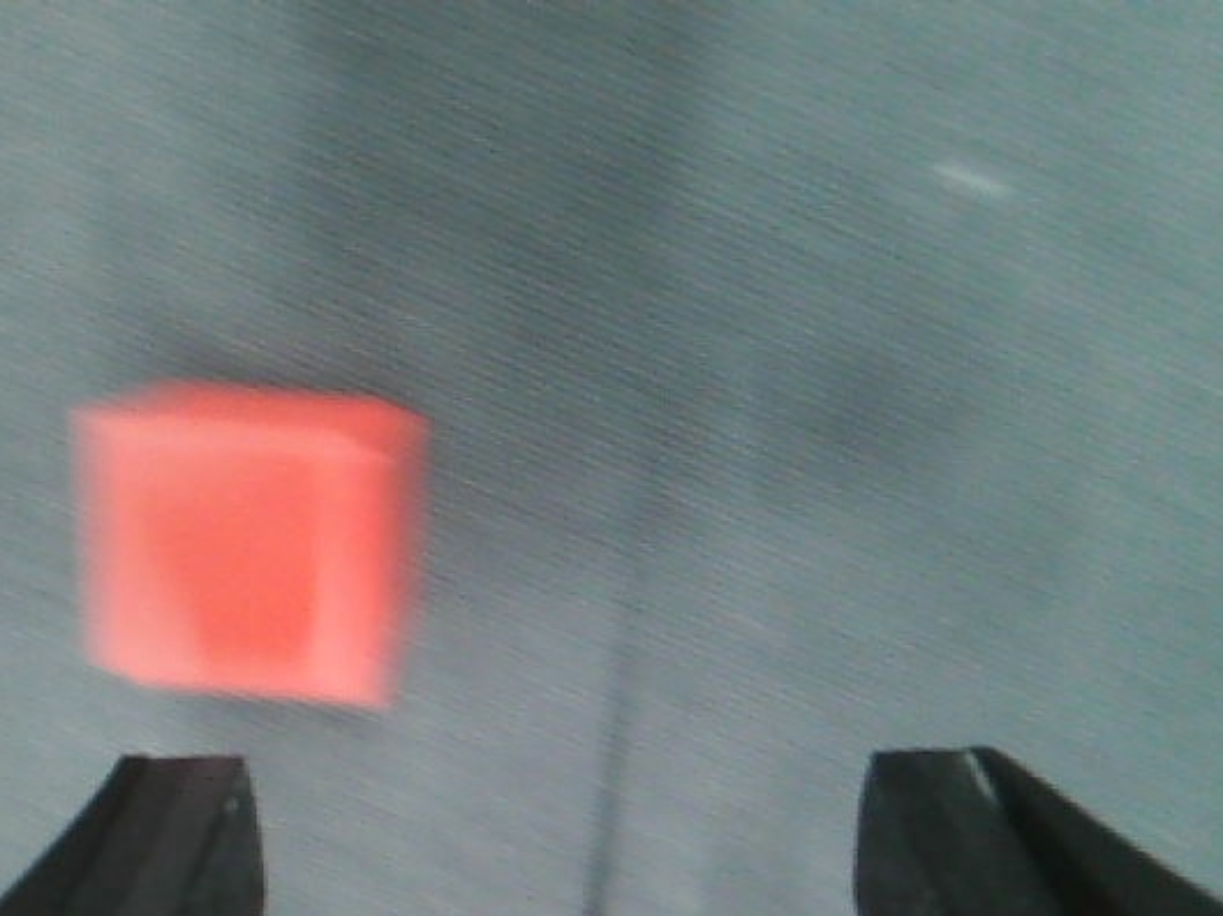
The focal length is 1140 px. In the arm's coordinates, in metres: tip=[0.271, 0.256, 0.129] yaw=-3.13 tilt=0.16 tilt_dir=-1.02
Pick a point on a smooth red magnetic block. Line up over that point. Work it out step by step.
Smooth red magnetic block: at (250, 514)
Where the gripper would land: (569, 622)
Gap right in the image: about -0.039 m
Gap up in the image: about 0.023 m
Image right, in the arm's axes = (cos(yaw), sin(yaw)) = (cos(-3.13), sin(-3.13)) = (-1.000, -0.012)
Image up, in the arm's axes = (-sin(yaw), cos(yaw)) = (0.012, -1.000)
Move = gap right * image right + gap up * image up = -0.039 * (-1.000, -0.012) + 0.023 * (0.012, -1.000) = (0.039, -0.023) m
Target = tip + move = (0.271, 0.256) + (0.039, -0.023) = (0.310, 0.233) m
Distance to move = sqrt(0.039^2 + (-0.023)^2) = 0.045 m
Lined up before moving (within 0.02 m)? 0.045 >= 0.02, so no
